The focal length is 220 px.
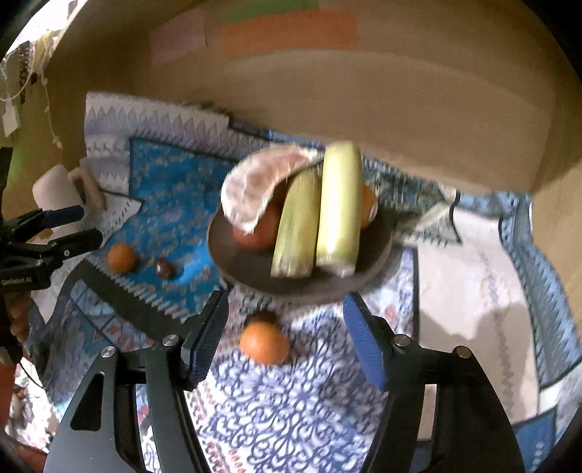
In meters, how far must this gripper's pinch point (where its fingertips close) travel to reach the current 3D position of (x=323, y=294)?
0.048

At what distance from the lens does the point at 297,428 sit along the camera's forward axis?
108mm

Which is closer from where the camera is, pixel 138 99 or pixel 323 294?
pixel 323 294

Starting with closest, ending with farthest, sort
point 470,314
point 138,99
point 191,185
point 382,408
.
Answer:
point 382,408 → point 470,314 → point 138,99 → point 191,185

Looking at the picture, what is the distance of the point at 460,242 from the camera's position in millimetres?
222

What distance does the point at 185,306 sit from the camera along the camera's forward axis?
0.615 feet

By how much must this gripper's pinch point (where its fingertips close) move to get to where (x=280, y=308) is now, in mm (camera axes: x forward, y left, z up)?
(55, 5, -20)

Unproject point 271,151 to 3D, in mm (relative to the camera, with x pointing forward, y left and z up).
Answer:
(218, 14, 92)

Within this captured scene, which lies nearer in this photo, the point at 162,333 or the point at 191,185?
the point at 162,333

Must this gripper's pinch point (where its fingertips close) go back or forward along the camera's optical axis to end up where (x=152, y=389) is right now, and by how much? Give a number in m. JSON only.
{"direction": "back", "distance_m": 0.082}

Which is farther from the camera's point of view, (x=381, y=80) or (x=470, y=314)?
(x=381, y=80)

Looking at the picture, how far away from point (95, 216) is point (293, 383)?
1.360 ft

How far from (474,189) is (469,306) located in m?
0.204

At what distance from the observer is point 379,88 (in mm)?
226

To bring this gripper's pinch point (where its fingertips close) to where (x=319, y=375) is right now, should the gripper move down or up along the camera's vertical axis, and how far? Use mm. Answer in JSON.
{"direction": "down", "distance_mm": 57}

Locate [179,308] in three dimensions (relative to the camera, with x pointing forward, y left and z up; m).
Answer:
(0.185, 0.098, -0.062)

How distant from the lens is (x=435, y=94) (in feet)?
0.638

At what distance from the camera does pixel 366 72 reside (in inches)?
8.57

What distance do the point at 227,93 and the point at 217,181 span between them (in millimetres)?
159

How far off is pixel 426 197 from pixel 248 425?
332mm

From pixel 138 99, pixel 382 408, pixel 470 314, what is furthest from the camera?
pixel 138 99

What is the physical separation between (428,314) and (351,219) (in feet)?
0.363

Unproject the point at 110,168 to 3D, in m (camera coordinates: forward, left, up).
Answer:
(0.272, 0.285, 0.119)

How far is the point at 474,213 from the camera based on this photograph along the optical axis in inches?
9.38

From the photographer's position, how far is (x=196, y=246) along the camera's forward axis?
24.6cm

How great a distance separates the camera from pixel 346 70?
226 millimetres

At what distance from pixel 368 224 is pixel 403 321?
10.3 centimetres
